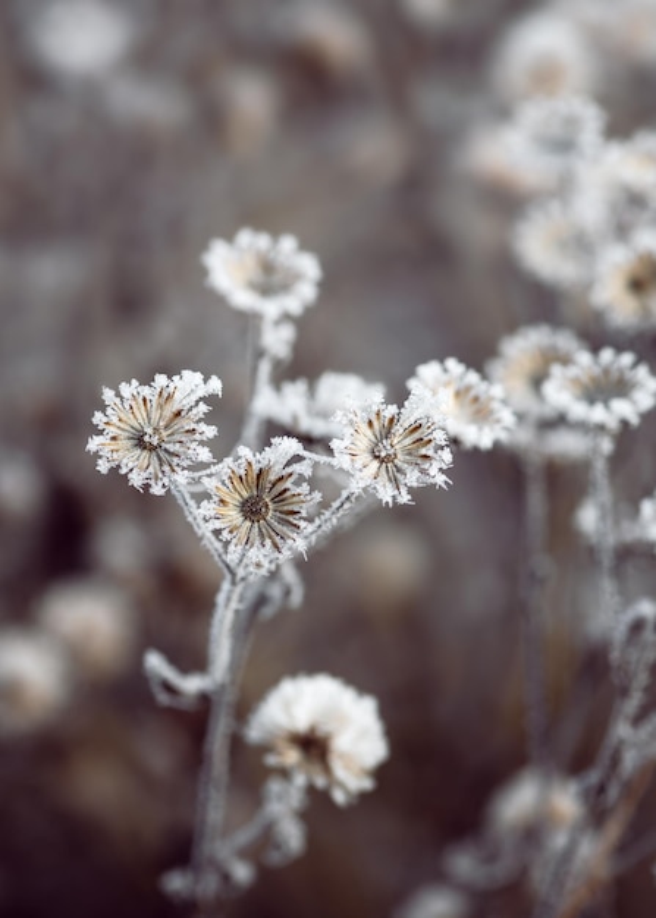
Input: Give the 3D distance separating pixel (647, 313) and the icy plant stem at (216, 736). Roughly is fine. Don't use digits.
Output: Three inches.
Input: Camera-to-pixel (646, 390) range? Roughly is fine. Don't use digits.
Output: Seven inches.
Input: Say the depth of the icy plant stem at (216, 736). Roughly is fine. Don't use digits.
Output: Seven inches.
